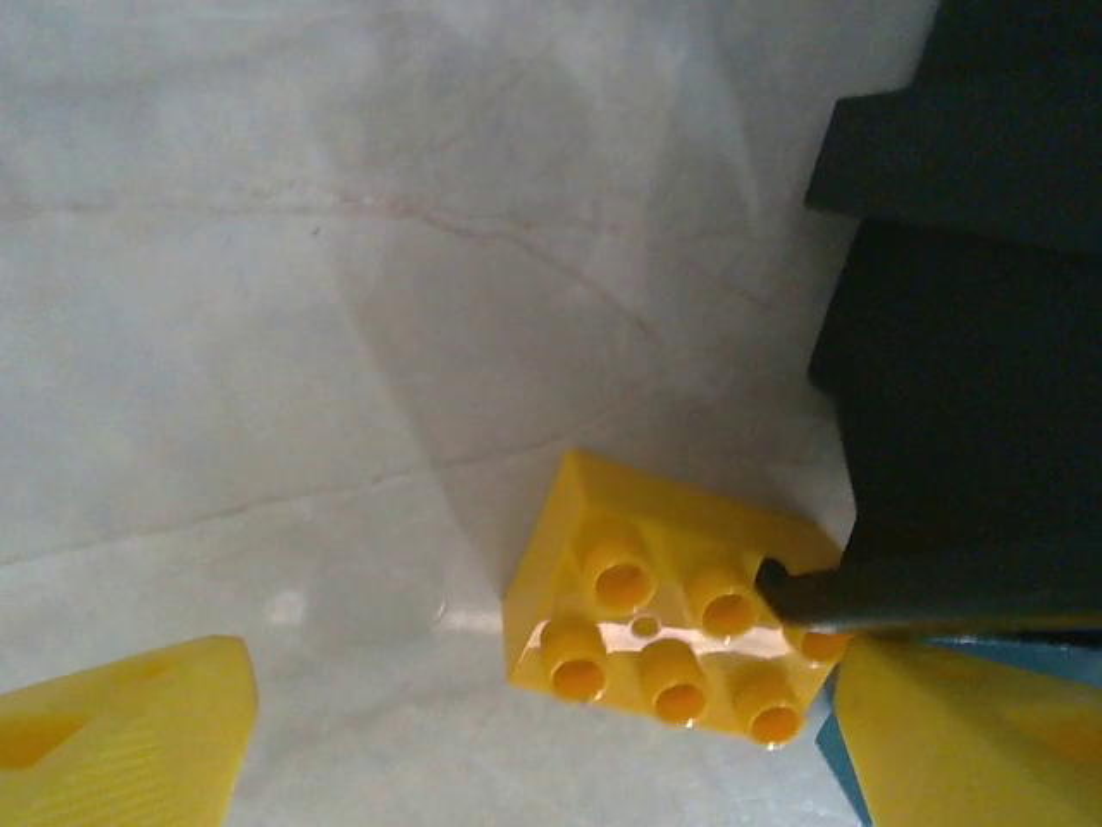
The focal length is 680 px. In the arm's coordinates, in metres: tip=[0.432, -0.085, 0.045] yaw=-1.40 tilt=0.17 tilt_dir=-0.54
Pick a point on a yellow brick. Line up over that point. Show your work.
Yellow brick: pixel (662, 593)
Spot straight below the gripper: (541, 643)
Error right in the picture ≈ 0.018 m
Error up in the picture ≈ 0.008 m
Picture right, in the arm's axes = (cos(yaw), sin(yaw)) = (cos(-1.40), sin(-1.40)) = (0.170, -0.985)
Picture up, in the arm's axes = (-sin(yaw), cos(yaw)) = (0.985, 0.170)
Move = error right × picture right + error up × picture up = 0.018 × (0.170, -0.985) + 0.008 × (0.985, 0.170) = (0.011, -0.016) m
Goal = tip + move = (0.432, -0.085) + (0.011, -0.016) = (0.443, -0.101) m
Distance to move = √(0.011² + (-0.016)²) = 0.019 m
Lined up before moving (within 0.02 m)? 0.019 < 0.02, so yes
